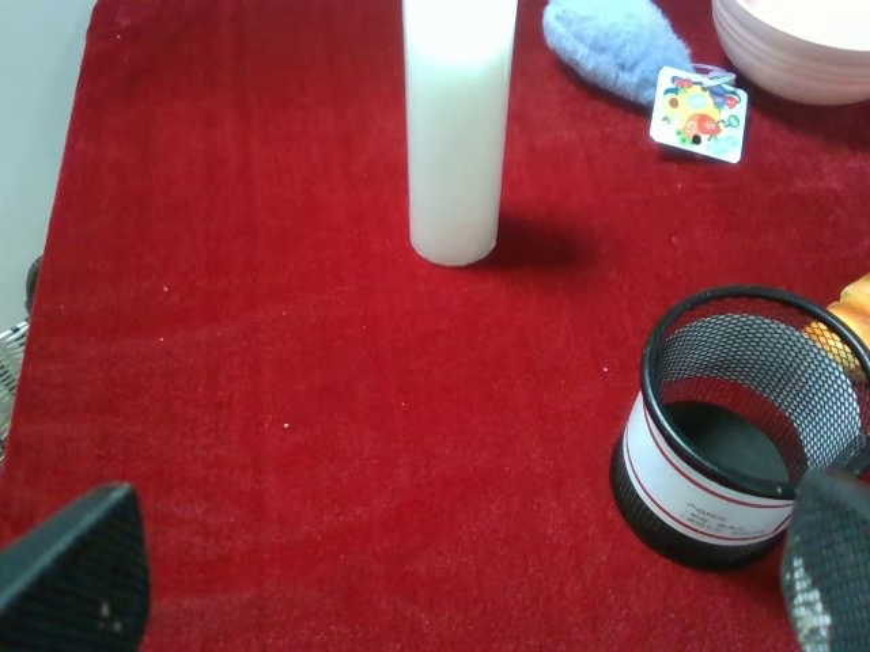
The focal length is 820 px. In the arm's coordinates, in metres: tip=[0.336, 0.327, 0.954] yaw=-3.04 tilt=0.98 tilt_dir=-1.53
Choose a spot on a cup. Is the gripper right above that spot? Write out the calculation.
Cup: pixel (741, 428)
Going straight down, the gripper lands: below the image
Offset right in the image: about 0.157 m
Offset up in the image: about 0.130 m
Image right, in the arm's axes = (cos(yaw), sin(yaw)) = (cos(-3.04), sin(-3.04)) = (-0.995, -0.101)
Image up, in the arm's axes = (-sin(yaw), cos(yaw)) = (0.101, -0.995)
Move = offset right * image right + offset up * image up = 0.157 * (-0.995, -0.101) + 0.130 * (0.101, -0.995) = (-0.143, -0.145) m
Goal = tip + move = (0.336, 0.327) + (-0.143, -0.145) = (0.193, 0.182) m
Distance to move = sqrt((-0.143)^2 + (-0.145)^2) = 0.204 m
Lined up (within 0.02 m)? 0.204 >= 0.02, so no
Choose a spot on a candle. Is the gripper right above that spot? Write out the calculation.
Candle: pixel (461, 128)
Going straight down, the gripper lands: below the image
Offset right in the image: about 0.019 m
Offset up in the image: about 0.235 m
Image right, in the arm's axes = (cos(yaw), sin(yaw)) = (cos(-3.04), sin(-3.04)) = (-0.995, -0.101)
Image up, in the arm's axes = (-sin(yaw), cos(yaw)) = (0.101, -0.995)
Move = offset right * image right + offset up * image up = 0.019 * (-0.995, -0.101) + 0.235 * (0.101, -0.995) = (0.005, -0.236) m
Goal = tip + move = (0.336, 0.327) + (0.005, -0.236) = (0.341, 0.091) m
Distance to move = sqrt(0.005^2 + (-0.236)^2) = 0.236 m
Lined up (within 0.02 m)? 0.236 >= 0.02, so no
